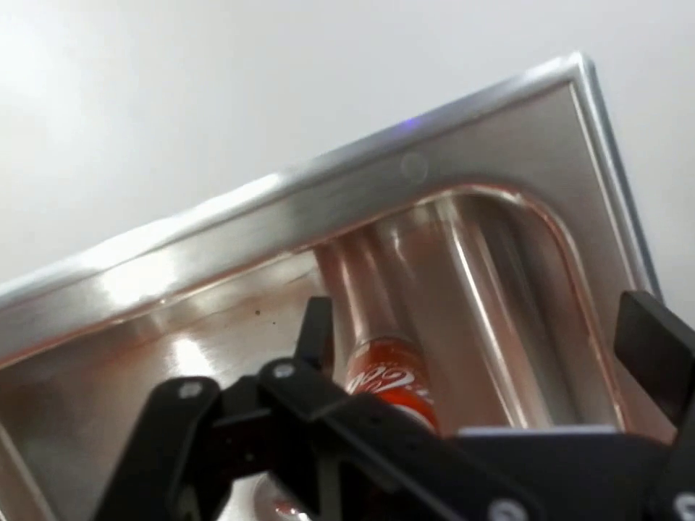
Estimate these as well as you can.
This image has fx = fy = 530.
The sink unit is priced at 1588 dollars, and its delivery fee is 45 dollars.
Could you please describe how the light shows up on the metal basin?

Bright, glaring reflections show up on the shiny metal.

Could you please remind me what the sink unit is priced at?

The sink unit is priced at 1588 dollars.

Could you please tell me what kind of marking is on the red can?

White, flowing script lettering

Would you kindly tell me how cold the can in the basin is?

I'm sorry, but the can's temperature can't be told from this photo.

Does the red can near (389, 370) appear closer to the camera than the surface at (399, 482) in this picture?

no

